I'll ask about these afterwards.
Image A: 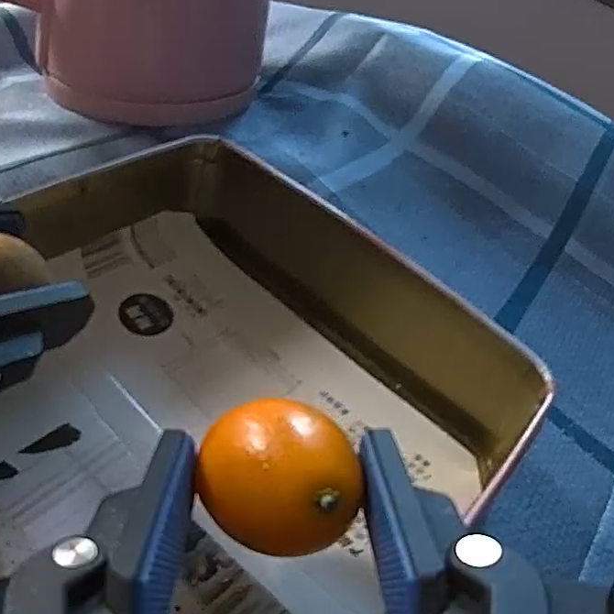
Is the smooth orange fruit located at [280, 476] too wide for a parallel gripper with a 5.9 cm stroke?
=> no
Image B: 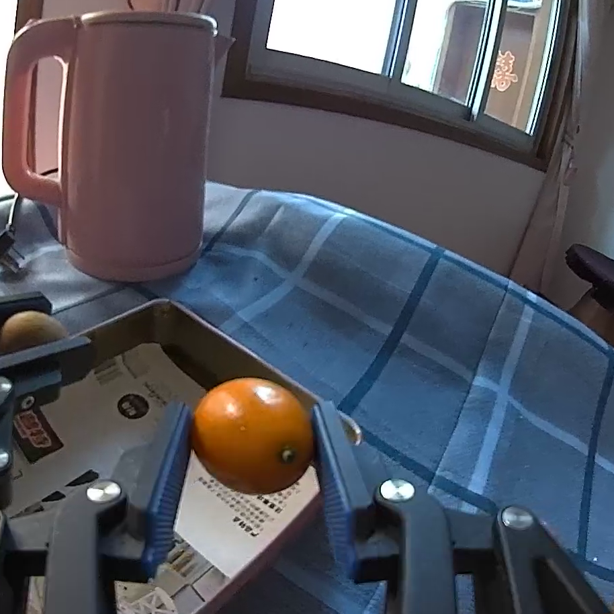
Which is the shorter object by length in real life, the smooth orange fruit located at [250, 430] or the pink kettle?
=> the smooth orange fruit
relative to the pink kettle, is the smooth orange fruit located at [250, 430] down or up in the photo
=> down
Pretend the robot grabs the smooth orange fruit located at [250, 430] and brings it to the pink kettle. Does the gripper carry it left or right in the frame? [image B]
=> left
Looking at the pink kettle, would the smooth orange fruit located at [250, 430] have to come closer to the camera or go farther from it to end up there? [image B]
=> farther
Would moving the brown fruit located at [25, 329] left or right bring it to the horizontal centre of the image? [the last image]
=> right
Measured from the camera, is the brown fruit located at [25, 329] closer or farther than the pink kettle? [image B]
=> closer
